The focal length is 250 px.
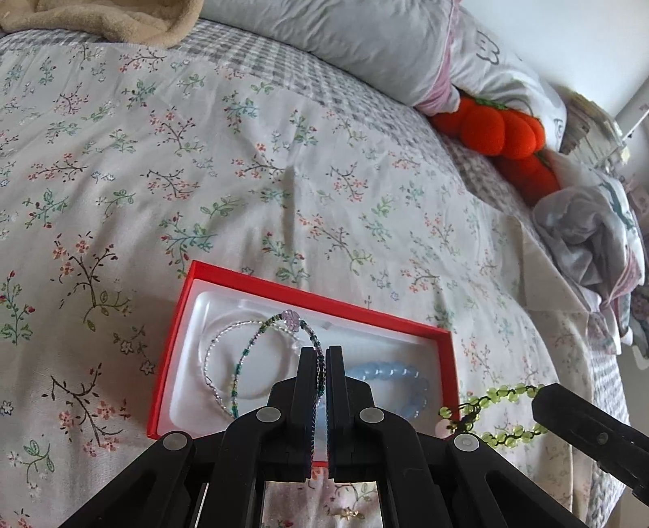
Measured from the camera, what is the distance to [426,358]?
0.193 meters

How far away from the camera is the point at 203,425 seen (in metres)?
0.121

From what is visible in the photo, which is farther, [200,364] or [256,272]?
[256,272]

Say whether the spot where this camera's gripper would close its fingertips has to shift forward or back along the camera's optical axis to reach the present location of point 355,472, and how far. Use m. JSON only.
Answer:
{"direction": "back", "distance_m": 0.067}

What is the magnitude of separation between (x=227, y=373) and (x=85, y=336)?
0.098 metres

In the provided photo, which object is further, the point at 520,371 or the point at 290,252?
the point at 520,371

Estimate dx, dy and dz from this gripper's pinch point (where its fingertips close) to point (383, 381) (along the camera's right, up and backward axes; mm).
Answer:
(36, -33, -43)

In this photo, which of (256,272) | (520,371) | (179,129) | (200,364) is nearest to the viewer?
(200,364)

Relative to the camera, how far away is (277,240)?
241mm

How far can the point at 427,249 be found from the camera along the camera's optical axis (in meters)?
0.364

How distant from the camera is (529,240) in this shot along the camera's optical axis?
1.391ft

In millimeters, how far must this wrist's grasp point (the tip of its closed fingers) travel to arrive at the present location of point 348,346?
50

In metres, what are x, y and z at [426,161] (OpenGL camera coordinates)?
(0.153, 0.170, -0.409)

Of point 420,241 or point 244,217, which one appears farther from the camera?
point 420,241

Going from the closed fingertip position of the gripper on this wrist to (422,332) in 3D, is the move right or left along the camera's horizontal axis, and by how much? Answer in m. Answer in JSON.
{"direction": "right", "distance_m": 0.067}

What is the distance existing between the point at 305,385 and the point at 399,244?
0.270m

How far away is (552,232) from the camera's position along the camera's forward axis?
1.657 ft

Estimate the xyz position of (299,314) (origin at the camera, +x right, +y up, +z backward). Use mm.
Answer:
(-15, -24, -172)

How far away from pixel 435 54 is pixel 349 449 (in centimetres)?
67.1

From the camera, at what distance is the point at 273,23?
0.428m

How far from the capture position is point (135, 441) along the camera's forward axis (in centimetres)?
12.2

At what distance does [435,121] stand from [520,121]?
0.755ft

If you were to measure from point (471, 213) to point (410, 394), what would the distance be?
1.175 ft

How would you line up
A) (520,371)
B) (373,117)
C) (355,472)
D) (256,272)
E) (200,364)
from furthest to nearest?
(373,117)
(520,371)
(256,272)
(200,364)
(355,472)

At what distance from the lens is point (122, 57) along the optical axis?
0.736ft

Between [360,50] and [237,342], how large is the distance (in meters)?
0.589

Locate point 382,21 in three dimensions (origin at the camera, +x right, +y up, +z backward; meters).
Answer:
(0.113, 0.500, -0.421)
